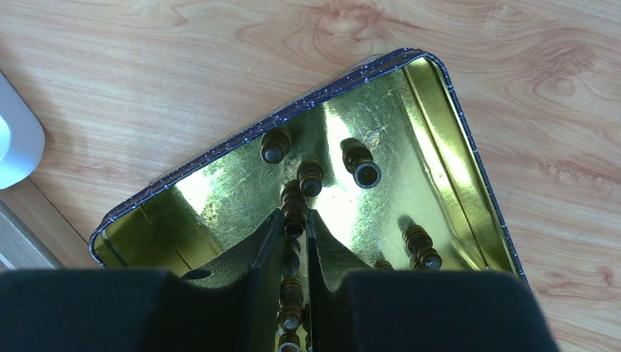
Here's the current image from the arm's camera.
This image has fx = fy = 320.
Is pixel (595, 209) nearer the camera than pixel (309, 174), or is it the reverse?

pixel (309, 174)

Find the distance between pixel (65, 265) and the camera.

about 17.9 cm

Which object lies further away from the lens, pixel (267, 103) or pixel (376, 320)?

pixel (267, 103)

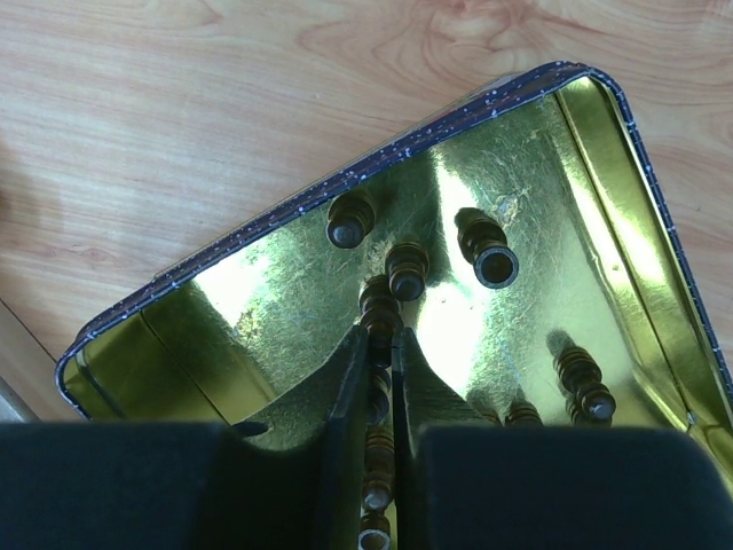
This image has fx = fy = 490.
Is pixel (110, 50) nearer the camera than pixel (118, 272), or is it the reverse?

pixel (110, 50)

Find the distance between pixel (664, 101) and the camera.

about 15.9 cm

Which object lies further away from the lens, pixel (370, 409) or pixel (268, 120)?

pixel (268, 120)

